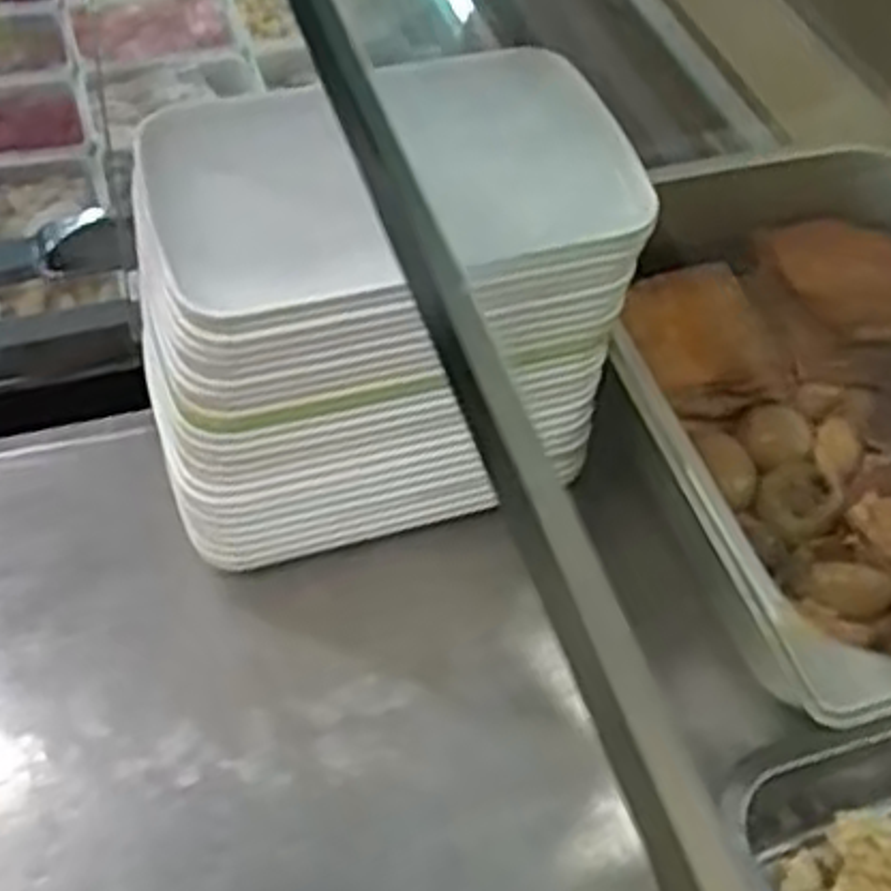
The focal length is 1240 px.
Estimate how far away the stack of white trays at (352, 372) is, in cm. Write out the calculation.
Endpoints: (132, 209), (659, 209)
Physical size: about 25.5 cm
Size in pixels = 659 - 132 = 527 px
Depth = focal length * physical size / size in pixels = 1240 * 25.5 / 527 = 60.0 cm
